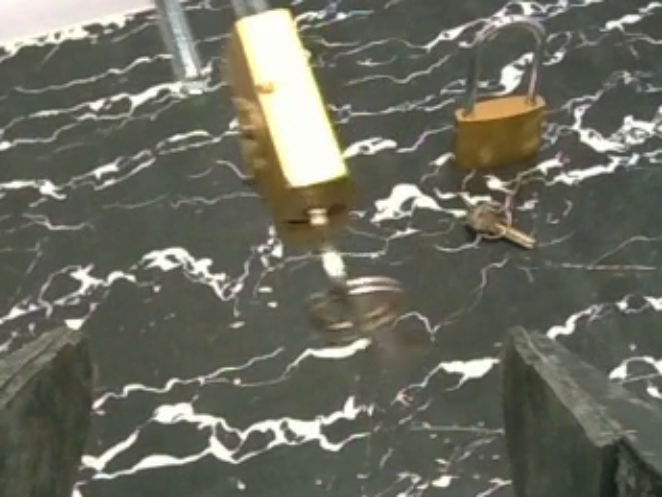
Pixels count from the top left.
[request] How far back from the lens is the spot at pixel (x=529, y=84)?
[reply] I'd estimate 63.3cm.
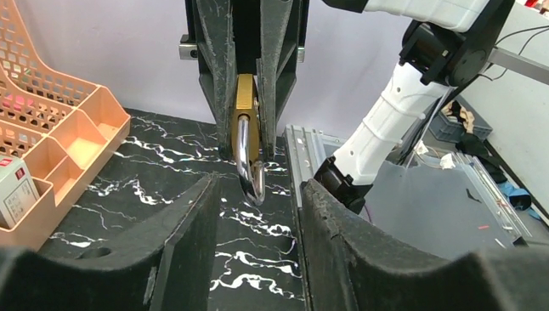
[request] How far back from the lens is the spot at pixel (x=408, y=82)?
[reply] I'd estimate 50.0cm.
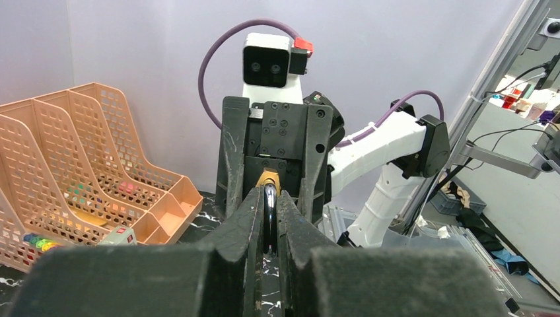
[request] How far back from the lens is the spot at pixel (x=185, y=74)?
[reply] I'd estimate 74.1cm.
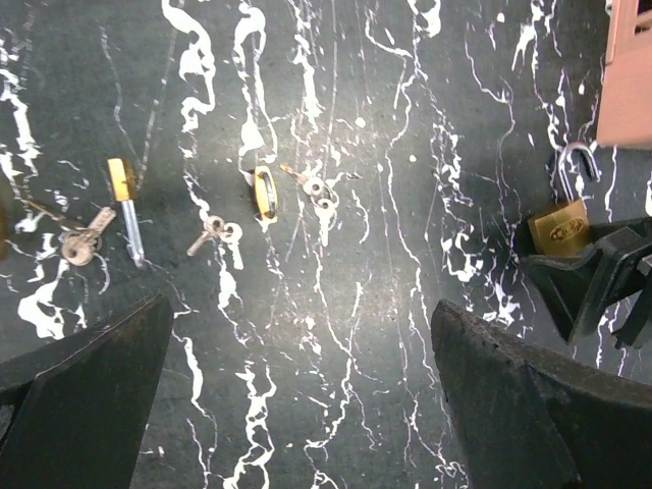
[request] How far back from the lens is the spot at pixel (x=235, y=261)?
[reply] I'd estimate 31.6cm.
